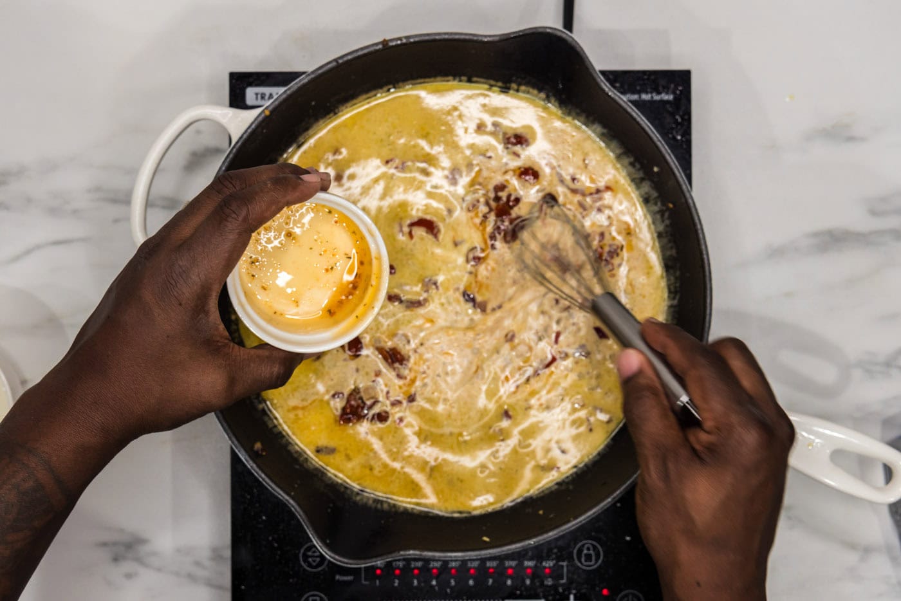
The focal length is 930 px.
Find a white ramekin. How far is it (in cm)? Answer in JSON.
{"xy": [340, 329], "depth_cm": 48.4}
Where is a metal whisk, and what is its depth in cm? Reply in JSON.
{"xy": [585, 283], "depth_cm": 51.6}
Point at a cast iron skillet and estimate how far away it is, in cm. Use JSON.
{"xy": [687, 273], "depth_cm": 51.1}
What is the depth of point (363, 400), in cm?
51.6
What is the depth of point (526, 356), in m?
0.519
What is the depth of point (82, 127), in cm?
54.7
